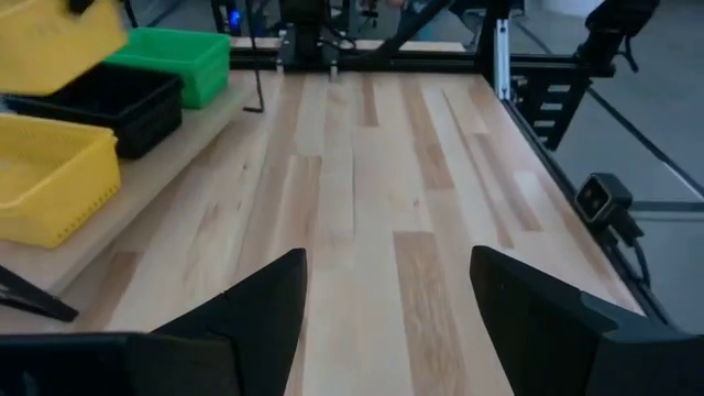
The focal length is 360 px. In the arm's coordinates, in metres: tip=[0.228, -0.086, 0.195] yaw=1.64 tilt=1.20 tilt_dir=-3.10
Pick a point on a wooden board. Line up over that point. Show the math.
Wooden board: pixel (50, 267)
Where the gripper would land: below the image
Gap right in the image ≈ -0.256 m
Gap up in the image ≈ 0.116 m
Image right, in the arm's axes = (cos(yaw), sin(yaw)) = (cos(1.64), sin(1.64)) = (-0.069, 0.998)
Image up, in the arm's axes = (-sin(yaw), cos(yaw)) = (-0.998, -0.069)
Move = gap right × image right + gap up × image up = -0.256 × (-0.069, 0.998) + 0.116 × (-0.998, -0.069) = (-0.098, -0.263) m
Target = tip + move = (0.228, -0.086) + (-0.098, -0.263) = (0.130, -0.349) m
Length of the move = √((-0.098)² + (-0.263)²) = 0.281 m
Lined up before moving (within 0.02 m)? 0.281 ≥ 0.02, so no
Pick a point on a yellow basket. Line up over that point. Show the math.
Yellow basket: pixel (59, 172)
Where the gripper would land: below the image
Gap right in the image ≈ -0.247 m
Gap up in the image ≈ 0.164 m
Image right, in the arm's axes = (cos(yaw), sin(yaw)) = (cos(1.64), sin(1.64)) = (-0.069, 0.998)
Image up, in the arm's axes = (-sin(yaw), cos(yaw)) = (-0.998, -0.069)
Move = gap right × image right + gap up × image up = -0.247 × (-0.069, 0.998) + 0.164 × (-0.998, -0.069) = (-0.147, -0.258) m
Target = tip + move = (0.228, -0.086) + (-0.147, -0.258) = (0.081, -0.344) m
Length of the move = √((-0.147)² + (-0.258)²) = 0.297 m
Lined up before moving (within 0.02 m)? 0.297 ≥ 0.02, so no
